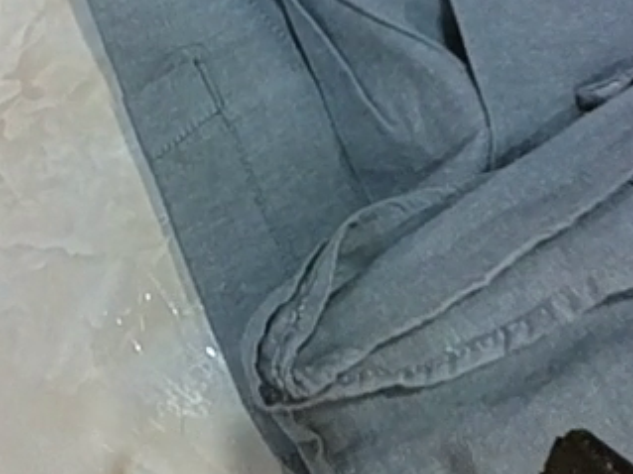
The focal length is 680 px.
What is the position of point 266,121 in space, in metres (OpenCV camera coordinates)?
(-0.018, -0.041, 0.240)

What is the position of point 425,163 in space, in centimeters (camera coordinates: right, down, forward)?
(3.6, -2.4, 21.8)

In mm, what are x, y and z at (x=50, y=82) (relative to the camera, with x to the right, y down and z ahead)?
(-102, -58, 241)

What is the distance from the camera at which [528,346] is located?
0.625 feet

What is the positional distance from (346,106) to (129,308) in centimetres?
10.5

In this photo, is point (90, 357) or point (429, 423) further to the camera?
point (90, 357)

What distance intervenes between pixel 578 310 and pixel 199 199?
130 mm

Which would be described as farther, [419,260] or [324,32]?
[324,32]

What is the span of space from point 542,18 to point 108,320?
18.5 cm

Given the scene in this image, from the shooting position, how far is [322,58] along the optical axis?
0.789 ft

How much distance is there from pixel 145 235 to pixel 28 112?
68mm

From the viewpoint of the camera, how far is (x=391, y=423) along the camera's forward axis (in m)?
0.19

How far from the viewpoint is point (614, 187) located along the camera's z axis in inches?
7.72

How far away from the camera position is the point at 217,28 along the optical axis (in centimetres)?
24.8

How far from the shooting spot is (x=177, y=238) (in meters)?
0.23

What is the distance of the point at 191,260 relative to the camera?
0.747ft

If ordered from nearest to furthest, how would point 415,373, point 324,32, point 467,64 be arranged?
point 415,373 < point 467,64 < point 324,32

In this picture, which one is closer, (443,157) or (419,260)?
(419,260)

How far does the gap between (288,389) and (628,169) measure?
0.405 feet

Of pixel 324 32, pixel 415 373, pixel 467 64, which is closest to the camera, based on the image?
pixel 415 373

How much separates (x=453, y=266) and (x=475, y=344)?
23 mm

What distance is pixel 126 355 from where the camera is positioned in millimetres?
222

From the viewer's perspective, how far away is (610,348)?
192 millimetres
